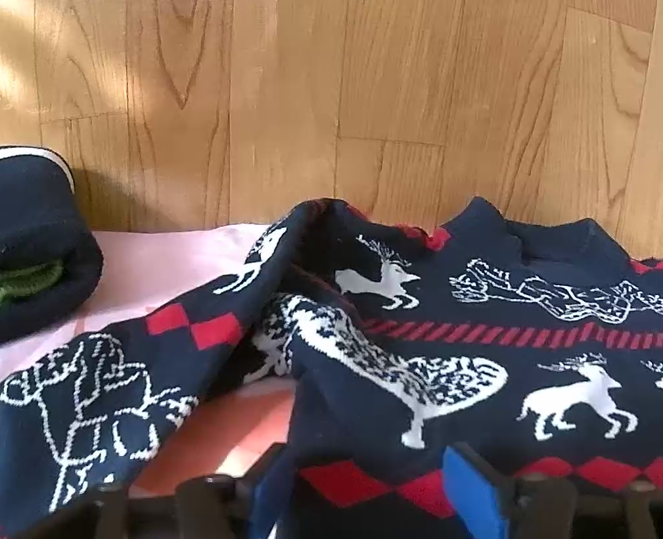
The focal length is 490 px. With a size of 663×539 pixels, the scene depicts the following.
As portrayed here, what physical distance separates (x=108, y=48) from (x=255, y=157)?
0.163 metres

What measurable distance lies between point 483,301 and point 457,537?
18.0cm

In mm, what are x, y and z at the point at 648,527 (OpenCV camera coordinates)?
(53, 42, 64)

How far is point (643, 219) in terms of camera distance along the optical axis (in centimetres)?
40.8

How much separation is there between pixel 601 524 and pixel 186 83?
15.69 inches

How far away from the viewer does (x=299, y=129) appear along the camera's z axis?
0.394m

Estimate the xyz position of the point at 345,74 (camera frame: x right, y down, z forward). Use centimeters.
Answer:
(0.8, -15.5, 37.5)

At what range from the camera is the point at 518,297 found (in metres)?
0.306

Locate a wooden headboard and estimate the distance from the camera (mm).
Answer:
[330,53], 368 mm

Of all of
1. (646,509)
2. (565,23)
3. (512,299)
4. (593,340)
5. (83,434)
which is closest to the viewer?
(646,509)

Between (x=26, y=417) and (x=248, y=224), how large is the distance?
0.279m

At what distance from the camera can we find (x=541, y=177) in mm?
407

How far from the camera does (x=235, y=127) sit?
1.289 feet

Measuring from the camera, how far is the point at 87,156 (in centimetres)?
39.5

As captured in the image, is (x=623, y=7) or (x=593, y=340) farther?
(x=623, y=7)

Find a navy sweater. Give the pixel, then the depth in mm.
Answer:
(560,349), 253 mm

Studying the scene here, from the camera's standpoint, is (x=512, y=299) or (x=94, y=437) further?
(x=512, y=299)

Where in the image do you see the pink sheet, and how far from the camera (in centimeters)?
[153, 263], 34.0 centimeters

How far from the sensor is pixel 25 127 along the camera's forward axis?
38.0cm

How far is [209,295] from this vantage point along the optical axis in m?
0.230
